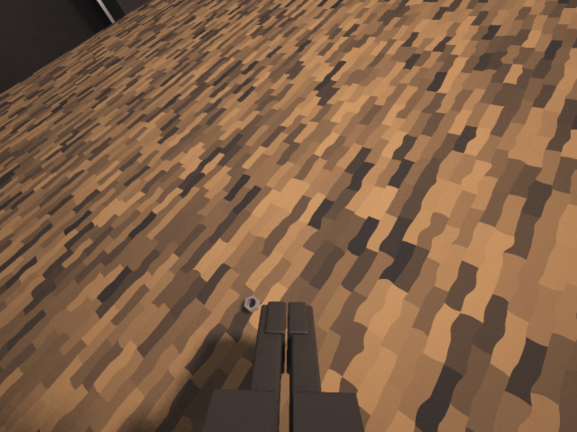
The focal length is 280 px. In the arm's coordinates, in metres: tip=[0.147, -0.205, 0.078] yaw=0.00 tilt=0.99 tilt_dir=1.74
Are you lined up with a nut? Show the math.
Nut: pixel (249, 301)
Spot straight below the gripper: (302, 337)
Gap right in the picture ≈ -0.039 m
Gap up in the picture ≈ 0.026 m
Picture right, in the arm's axes = (cos(yaw), sin(yaw)) = (cos(0.00), sin(0.00)) = (1.000, 0.000)
Picture up, in the arm's axes = (-sin(yaw), cos(yaw)) = (0.000, 1.000)
Move = gap right * picture right + gap up * picture up = -0.039 * (1.000, 0.000) + 0.026 * (0.000, 1.000) = (-0.039, 0.026) m
New position = tip + move = (0.147, -0.205) + (-0.039, 0.026) = (0.108, -0.179) m
Length of the move = sqrt((-0.039)^2 + 0.026^2) = 0.047 m
Lined up (within 0.02 m)? 0.047 >= 0.02, so no
